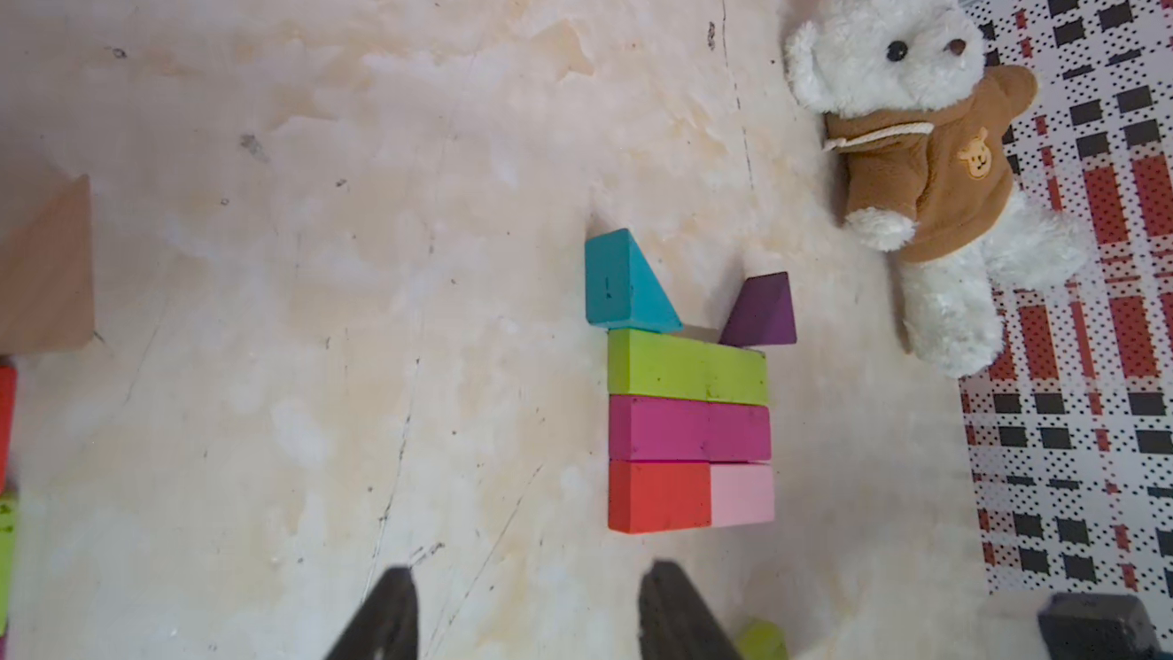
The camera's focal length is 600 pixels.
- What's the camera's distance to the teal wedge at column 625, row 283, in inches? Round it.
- It's 11 in away.
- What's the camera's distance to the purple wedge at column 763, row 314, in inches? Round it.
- It's 14 in away.
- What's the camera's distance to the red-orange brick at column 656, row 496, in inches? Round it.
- It's 11 in away.
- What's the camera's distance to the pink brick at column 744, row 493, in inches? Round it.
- It's 13 in away.
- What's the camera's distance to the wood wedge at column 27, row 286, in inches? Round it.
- It's 6 in away.
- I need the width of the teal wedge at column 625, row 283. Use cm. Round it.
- About 4 cm, judging by the image.
